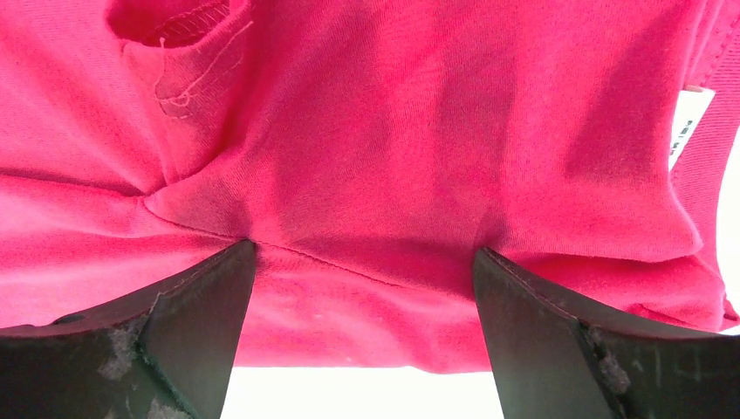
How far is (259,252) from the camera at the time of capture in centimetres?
14.3

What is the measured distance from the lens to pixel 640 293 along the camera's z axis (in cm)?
13.9

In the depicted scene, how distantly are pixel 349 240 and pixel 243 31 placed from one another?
0.074 metres

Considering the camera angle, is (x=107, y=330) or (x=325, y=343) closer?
(x=107, y=330)

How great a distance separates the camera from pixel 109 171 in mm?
133

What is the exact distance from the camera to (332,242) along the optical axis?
0.137 m

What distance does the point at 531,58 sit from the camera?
0.108 metres

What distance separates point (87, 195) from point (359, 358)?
0.131 metres

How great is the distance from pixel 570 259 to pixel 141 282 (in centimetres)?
17.5

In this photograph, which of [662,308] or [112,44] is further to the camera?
[662,308]

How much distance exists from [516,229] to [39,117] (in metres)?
0.165

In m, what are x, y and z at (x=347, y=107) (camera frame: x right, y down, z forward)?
(-0.008, -0.032, 0.116)

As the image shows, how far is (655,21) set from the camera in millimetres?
103

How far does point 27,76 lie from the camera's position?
11.4 centimetres

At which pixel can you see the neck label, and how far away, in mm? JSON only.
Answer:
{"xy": [685, 131], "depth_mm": 117}

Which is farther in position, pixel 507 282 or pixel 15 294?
pixel 15 294

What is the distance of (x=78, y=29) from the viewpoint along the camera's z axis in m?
0.108

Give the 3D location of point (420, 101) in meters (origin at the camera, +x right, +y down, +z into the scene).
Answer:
(0.015, -0.033, 0.115)
